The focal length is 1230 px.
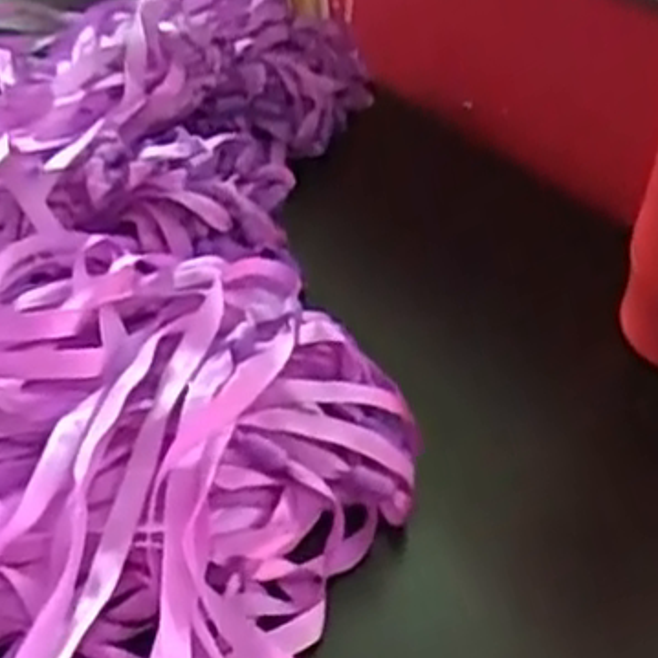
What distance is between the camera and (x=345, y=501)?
42.9cm

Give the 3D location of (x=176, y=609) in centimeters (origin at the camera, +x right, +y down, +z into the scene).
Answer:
(-4.6, 8.5, 36.9)

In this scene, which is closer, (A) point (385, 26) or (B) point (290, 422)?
(B) point (290, 422)

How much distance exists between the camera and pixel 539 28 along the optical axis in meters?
0.62

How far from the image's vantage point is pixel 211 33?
0.63 meters

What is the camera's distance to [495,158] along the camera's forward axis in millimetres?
598

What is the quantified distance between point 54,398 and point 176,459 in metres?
0.06

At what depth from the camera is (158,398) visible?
42.8 cm

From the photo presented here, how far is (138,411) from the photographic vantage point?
426 mm

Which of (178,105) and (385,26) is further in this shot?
(385,26)

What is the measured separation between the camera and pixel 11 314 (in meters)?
0.46

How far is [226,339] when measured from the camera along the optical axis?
44.9 cm

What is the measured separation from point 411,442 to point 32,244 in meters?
0.18

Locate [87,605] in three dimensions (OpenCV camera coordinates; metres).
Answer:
(-0.074, 0.085, 0.370)

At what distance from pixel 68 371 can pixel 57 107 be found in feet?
0.57

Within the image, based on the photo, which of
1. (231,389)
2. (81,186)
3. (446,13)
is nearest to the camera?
(231,389)

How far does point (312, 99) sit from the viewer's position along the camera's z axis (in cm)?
61.7

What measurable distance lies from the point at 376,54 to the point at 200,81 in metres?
0.17

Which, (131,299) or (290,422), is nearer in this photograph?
(290,422)

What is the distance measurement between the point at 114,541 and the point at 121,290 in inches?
4.62

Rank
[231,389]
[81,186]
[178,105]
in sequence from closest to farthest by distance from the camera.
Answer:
[231,389] → [81,186] → [178,105]

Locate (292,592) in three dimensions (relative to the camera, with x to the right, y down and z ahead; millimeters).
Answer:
(-13, 88, 408)

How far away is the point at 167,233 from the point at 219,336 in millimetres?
92
